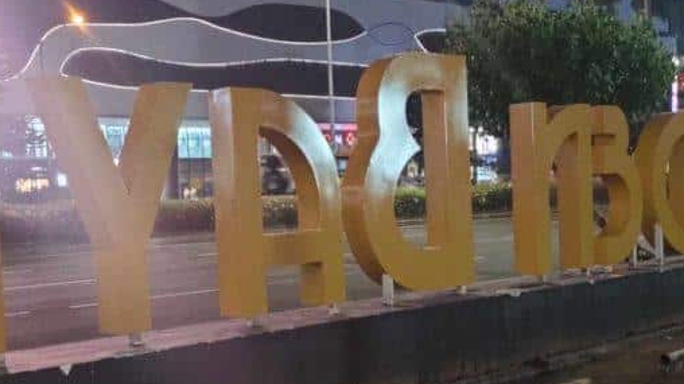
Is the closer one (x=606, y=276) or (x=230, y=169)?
(x=230, y=169)

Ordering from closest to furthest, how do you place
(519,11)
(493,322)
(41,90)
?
(41,90), (493,322), (519,11)

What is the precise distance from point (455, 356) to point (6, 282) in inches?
523

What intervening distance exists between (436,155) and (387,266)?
1.23 meters

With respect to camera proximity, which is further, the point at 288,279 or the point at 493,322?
the point at 288,279

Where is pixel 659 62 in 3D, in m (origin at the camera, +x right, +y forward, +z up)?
(12.54, 40.47, 5.08)

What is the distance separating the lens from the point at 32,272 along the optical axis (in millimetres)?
22514

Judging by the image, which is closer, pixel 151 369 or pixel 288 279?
pixel 151 369

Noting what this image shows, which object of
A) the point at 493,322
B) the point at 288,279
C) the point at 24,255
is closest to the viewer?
the point at 493,322

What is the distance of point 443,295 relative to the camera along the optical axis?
395 inches

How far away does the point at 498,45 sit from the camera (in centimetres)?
3960

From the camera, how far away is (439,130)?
960cm

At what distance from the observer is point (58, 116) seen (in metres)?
6.91

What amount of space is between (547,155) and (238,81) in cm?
4156

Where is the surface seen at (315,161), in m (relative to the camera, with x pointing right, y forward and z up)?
(-0.22, 8.45, 0.25)

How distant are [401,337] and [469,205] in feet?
5.16

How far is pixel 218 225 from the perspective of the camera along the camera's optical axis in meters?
7.85

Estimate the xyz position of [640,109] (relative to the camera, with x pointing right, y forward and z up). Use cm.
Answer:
(1190, 4067, 325)

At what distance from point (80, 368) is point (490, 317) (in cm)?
450

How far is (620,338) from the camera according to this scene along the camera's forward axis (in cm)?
1156

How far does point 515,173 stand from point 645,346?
2.74 metres

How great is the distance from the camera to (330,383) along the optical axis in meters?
8.49

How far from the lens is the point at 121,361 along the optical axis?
7.01 meters
